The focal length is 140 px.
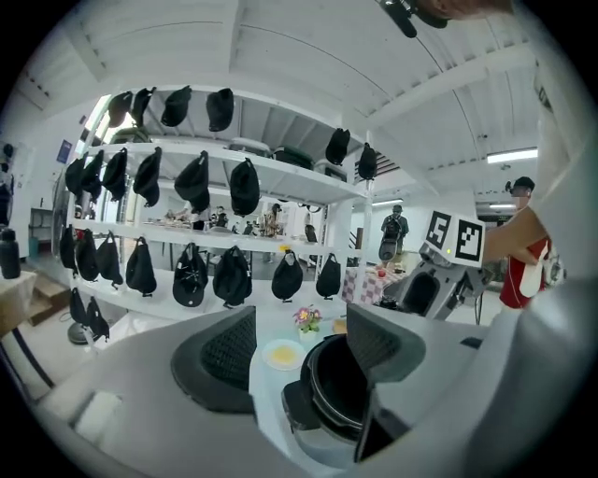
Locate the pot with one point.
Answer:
[338,393]

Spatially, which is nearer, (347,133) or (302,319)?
(302,319)

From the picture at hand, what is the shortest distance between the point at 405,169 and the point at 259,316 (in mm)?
3173

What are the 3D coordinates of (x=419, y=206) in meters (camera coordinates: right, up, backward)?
(3.507, 0.929, -3.478)

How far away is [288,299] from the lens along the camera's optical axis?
2.472 feet

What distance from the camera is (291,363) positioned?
377mm

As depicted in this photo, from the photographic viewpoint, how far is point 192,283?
1.783 feet

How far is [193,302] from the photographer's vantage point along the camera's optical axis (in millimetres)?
512

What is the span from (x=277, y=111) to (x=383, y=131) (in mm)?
2011

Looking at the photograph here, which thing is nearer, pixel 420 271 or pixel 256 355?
pixel 420 271

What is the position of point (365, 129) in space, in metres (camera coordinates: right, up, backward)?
(0.917, 1.563, -1.635)

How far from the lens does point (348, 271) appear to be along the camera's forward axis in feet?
5.00

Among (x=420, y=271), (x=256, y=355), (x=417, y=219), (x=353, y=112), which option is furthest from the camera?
(x=417, y=219)

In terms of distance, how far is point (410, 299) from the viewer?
8.85 inches

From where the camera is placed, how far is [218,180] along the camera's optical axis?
3.124ft

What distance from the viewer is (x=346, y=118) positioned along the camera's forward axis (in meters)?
1.42

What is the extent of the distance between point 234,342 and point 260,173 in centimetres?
85.4

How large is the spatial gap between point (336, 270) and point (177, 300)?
0.82 meters
